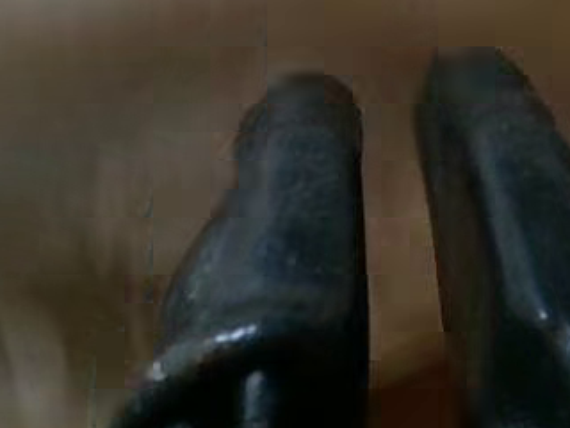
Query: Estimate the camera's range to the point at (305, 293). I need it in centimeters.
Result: 5.8
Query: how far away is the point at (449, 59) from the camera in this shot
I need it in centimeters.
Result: 8.8
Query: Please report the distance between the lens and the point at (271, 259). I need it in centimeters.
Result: 5.9
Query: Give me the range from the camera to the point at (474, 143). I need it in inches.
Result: 2.7
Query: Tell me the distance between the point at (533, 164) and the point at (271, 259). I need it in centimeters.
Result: 2.5
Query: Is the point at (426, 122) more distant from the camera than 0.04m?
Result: yes
